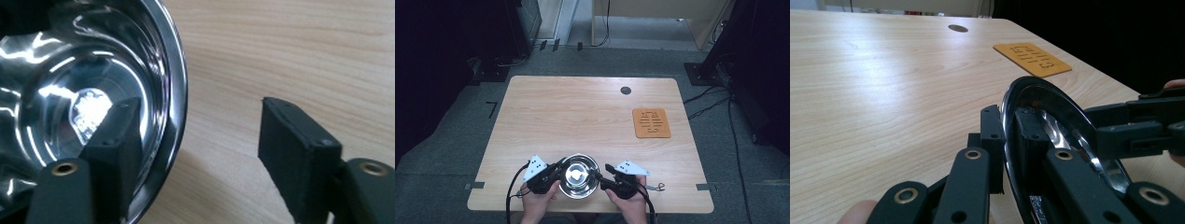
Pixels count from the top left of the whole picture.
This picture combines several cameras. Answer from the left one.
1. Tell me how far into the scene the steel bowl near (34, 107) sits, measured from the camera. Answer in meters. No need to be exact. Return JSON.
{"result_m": 0.16}
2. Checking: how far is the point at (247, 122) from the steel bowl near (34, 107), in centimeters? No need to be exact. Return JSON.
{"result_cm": 13}
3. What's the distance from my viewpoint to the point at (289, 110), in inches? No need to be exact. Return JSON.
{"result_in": 4}
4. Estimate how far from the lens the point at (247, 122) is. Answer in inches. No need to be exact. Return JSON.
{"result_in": 7}
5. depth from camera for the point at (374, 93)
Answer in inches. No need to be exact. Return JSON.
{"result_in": 7}
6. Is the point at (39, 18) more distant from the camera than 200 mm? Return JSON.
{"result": false}
